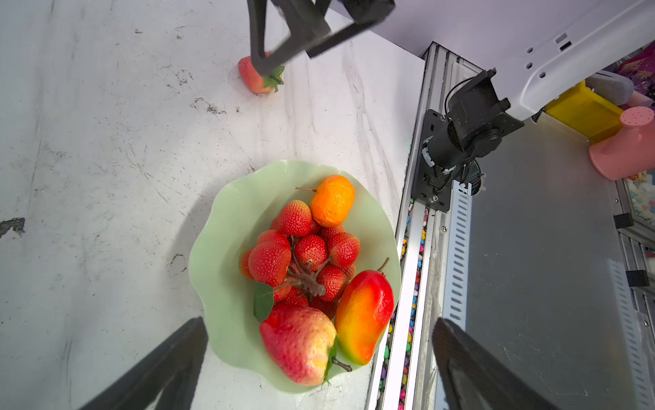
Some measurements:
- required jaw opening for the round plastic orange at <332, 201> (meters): 0.043
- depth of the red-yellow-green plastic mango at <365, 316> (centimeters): 21.9
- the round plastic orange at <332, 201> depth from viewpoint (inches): 10.1
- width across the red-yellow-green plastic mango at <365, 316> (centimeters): 4.9
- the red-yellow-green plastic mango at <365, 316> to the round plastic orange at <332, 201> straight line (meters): 0.113
